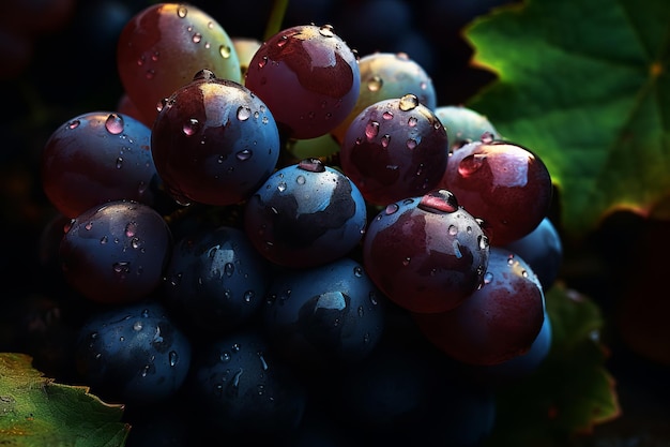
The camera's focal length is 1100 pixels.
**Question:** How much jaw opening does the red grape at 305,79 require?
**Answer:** 18 mm.

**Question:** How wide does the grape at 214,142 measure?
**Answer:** 20 mm.

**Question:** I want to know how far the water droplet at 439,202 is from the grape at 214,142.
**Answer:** 36 mm.

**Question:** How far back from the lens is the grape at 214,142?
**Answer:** 166 mm.

